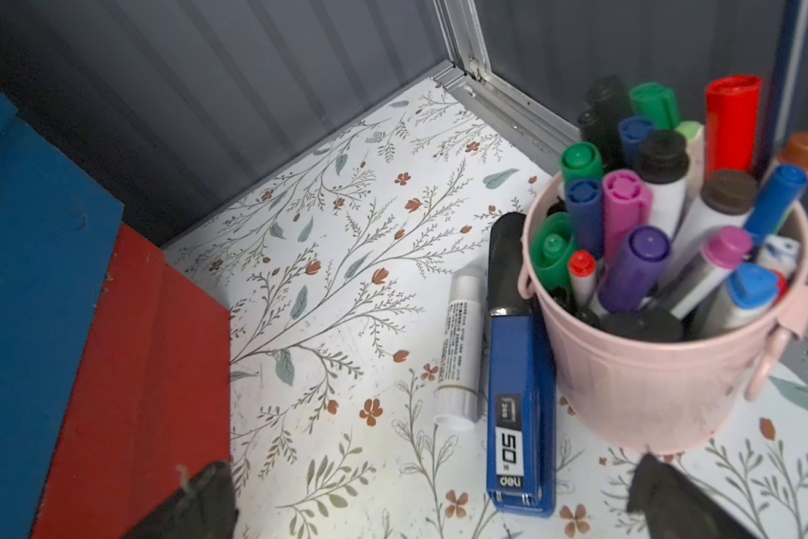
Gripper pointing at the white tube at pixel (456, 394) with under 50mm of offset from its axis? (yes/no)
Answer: No.
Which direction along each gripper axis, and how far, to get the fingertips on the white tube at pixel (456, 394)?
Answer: Right 6mm; down 90mm; forward 119mm.
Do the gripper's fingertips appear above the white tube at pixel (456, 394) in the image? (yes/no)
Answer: No.
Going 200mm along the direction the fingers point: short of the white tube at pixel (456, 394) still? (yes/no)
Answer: No.
